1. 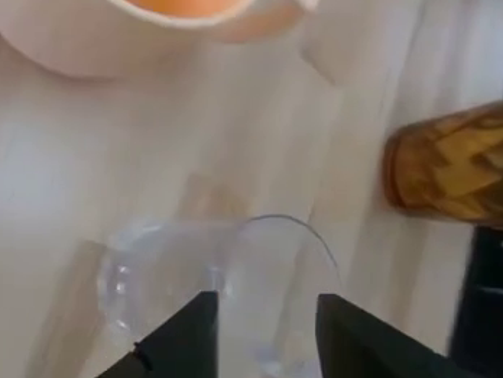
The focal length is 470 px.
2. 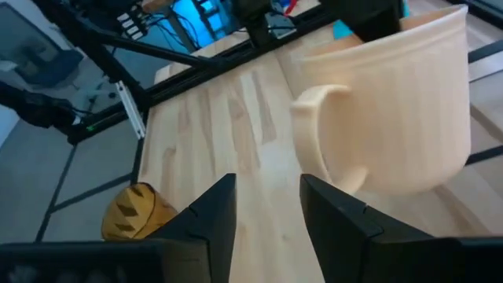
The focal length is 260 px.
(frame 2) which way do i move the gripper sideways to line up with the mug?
Right
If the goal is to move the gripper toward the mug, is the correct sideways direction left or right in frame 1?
Left
